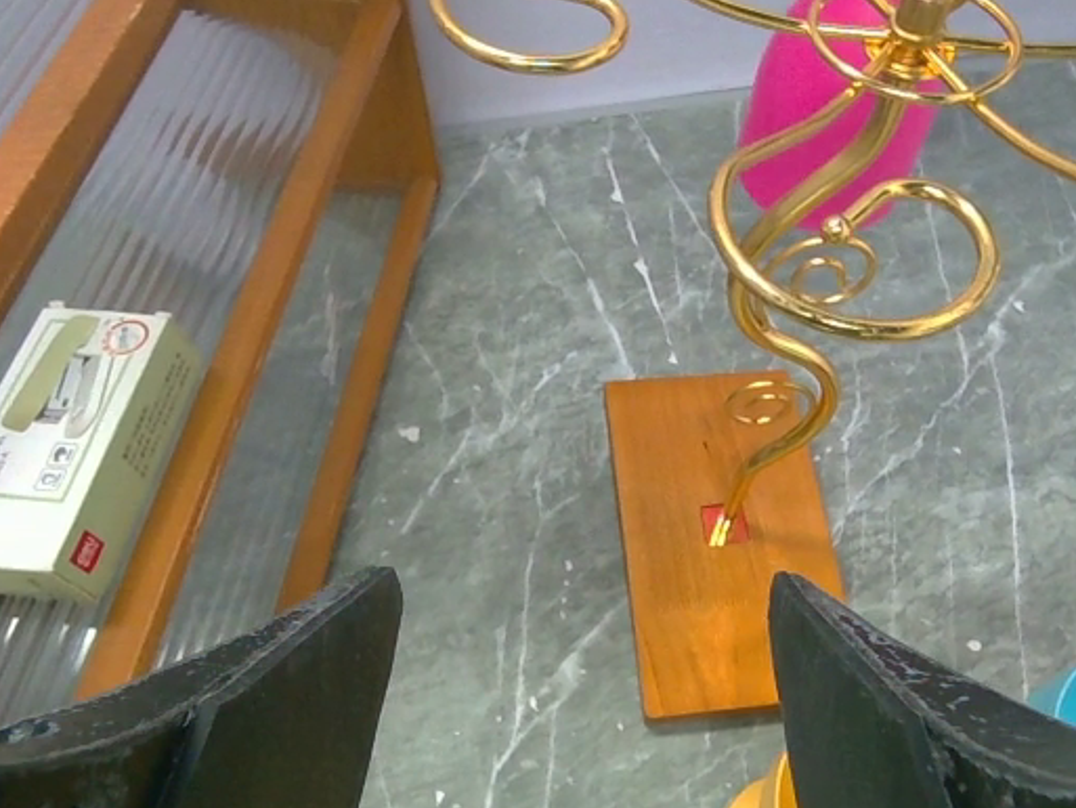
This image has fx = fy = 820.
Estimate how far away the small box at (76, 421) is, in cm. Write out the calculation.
Actual size ~ 11.4 cm
Opposite edges: (5, 593), (122, 312)
Size in the image = sqrt((122 - 5)**2 + (593 - 312)**2) = 304 px
Depth = focal length * actual size / size in the image = 820 * 11.4 / 304 = 30.8 cm
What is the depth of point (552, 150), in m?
0.649
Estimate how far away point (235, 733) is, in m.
0.088
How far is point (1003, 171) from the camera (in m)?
0.657
